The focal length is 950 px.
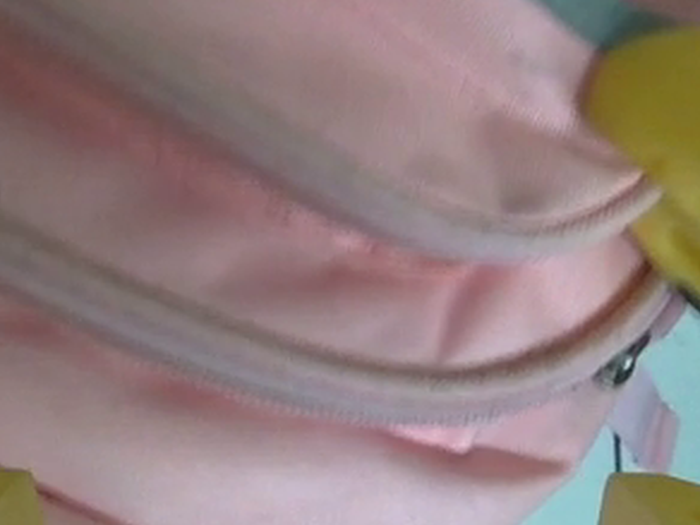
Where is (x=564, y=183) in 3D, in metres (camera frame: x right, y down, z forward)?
(0.035, -0.013, 0.155)

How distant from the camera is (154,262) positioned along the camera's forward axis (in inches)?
5.33

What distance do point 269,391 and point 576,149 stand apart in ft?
0.209

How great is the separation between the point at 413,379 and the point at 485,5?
61 millimetres

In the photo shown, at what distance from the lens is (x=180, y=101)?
12.9 centimetres

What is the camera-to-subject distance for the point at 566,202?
0.510 ft

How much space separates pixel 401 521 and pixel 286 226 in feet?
0.189

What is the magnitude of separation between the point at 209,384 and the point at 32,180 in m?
0.040

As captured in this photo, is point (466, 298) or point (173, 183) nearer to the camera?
point (173, 183)

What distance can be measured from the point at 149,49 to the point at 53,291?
0.036 meters

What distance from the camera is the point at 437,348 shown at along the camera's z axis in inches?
6.26

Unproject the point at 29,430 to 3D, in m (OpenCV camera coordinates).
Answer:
(-0.046, 0.024, 0.137)

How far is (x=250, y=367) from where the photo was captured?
142 millimetres

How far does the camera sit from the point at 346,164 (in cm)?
14.0

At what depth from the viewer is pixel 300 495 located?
0.511 feet

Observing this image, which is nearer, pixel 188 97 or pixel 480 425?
pixel 188 97

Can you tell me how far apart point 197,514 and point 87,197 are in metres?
0.054

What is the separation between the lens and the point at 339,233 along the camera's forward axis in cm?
14.7

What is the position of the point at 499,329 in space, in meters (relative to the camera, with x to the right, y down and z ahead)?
(0.025, 0.011, 0.164)

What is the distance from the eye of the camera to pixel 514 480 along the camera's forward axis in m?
0.178

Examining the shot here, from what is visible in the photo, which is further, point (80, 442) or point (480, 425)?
point (480, 425)
